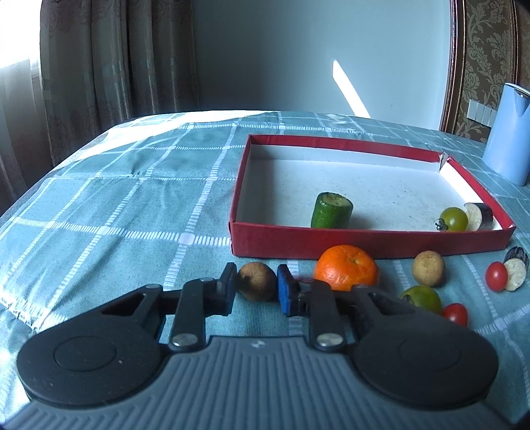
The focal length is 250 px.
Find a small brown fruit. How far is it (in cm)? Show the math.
Pixel: (257, 281)
Opposite edges: (257, 301), (258, 261)
Size in pixels = √((258 - 257)² + (301 - 261)²) = 40 px
True size ≈ 2.4 cm
Depth = focal length · true size / size in pixels = 250 · 2.4 / 40 = 15.0 cm
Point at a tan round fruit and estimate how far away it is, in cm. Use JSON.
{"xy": [429, 268], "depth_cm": 14.4}
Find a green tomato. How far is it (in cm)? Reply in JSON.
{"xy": [453, 219], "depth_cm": 18.3}
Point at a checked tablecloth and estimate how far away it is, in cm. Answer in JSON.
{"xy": [116, 205], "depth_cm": 23.5}
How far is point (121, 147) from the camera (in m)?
0.385
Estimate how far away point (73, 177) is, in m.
0.293
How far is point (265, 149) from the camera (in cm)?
31.4
